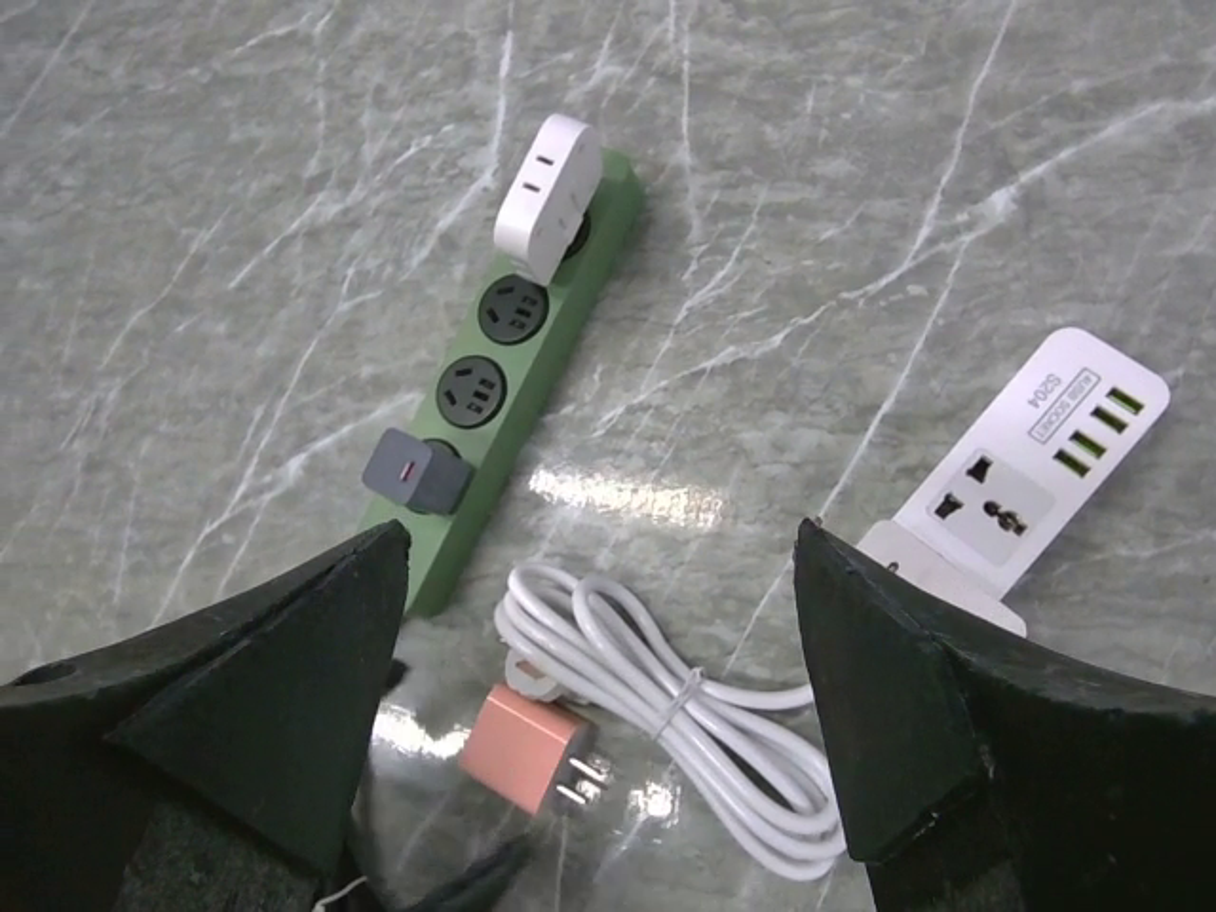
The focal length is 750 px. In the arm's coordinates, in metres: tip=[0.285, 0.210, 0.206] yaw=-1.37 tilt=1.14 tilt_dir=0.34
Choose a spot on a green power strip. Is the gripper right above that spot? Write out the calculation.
Green power strip: pixel (445, 540)
Going straight down, the gripper lands at: (744, 594)
Offset right in the image ≈ -0.134 m
Offset up in the image ≈ 0.025 m
Image right, in the arm's axes = (cos(yaw), sin(yaw)) = (cos(-1.37), sin(-1.37)) = (0.199, -0.980)
Image up, in the arm's axes = (-sin(yaw), cos(yaw)) = (0.980, 0.199)
Move = offset right * image right + offset up * image up = -0.134 * (0.199, -0.980) + 0.025 * (0.980, 0.199) = (-0.002, 0.136) m
New position = tip + move = (0.285, 0.210) + (-0.002, 0.136) = (0.283, 0.346) m
Distance to move = sqrt((-0.002)^2 + 0.136^2) = 0.136 m
Lined up (within 0.02 m)? 0.136 >= 0.02, so no
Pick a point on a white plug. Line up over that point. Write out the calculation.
White plug: pixel (555, 185)
Going straight down, the gripper lands at: (744, 594)
Offset right in the image ≈ -0.058 m
Offset up in the image ≈ 0.162 m
Image right, in the arm's axes = (cos(yaw), sin(yaw)) = (cos(-1.37), sin(-1.37)) = (0.199, -0.980)
Image up, in the arm's axes = (-sin(yaw), cos(yaw)) = (0.980, 0.199)
Move = offset right * image right + offset up * image up = -0.058 * (0.199, -0.980) + 0.162 * (0.980, 0.199) = (0.147, 0.089) m
New position = tip + move = (0.285, 0.210) + (0.147, 0.089) = (0.432, 0.299) m
Distance to move = sqrt(0.147^2 + 0.089^2) = 0.172 m
Lined up before moving (within 0.02 m)? 0.172 >= 0.02, so no
